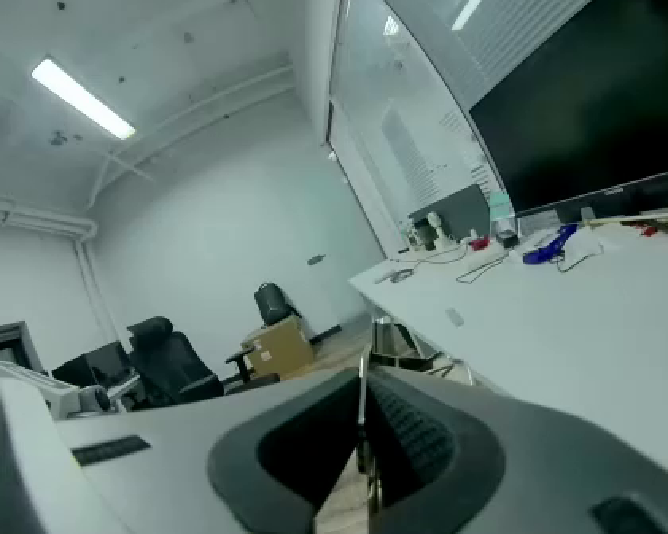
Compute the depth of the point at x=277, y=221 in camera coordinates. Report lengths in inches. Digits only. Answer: 117.1
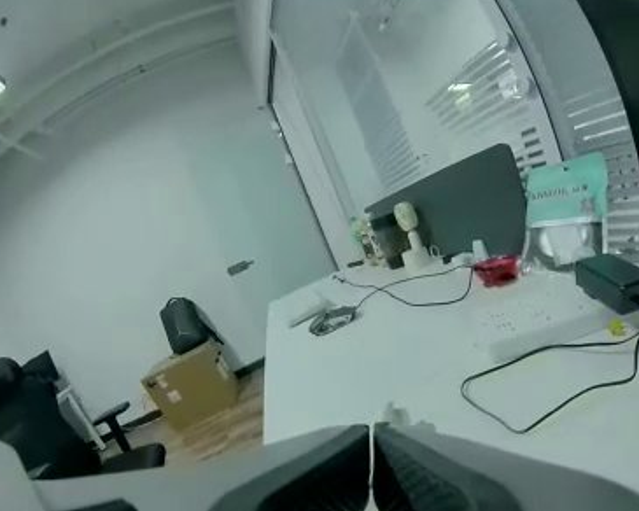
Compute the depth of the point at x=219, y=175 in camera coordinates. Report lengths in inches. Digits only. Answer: 95.4
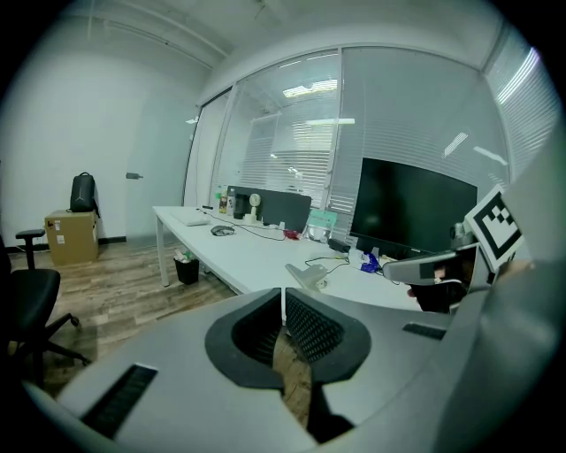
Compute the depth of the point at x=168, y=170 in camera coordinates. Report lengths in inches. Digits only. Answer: 61.5
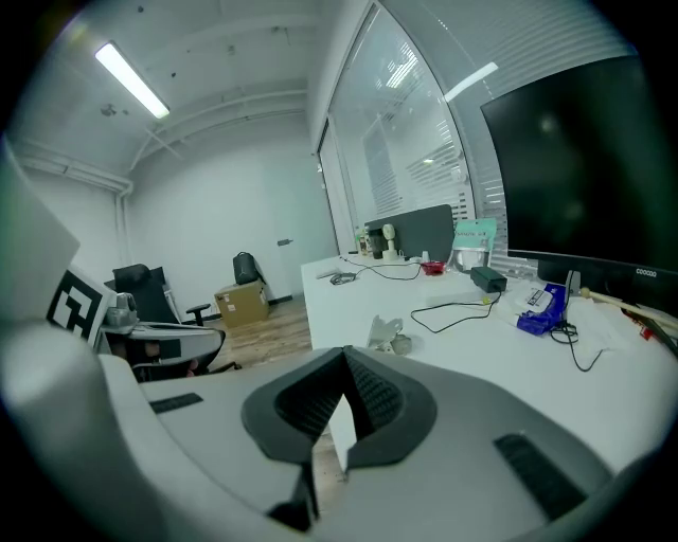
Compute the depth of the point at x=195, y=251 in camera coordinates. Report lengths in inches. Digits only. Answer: 83.5
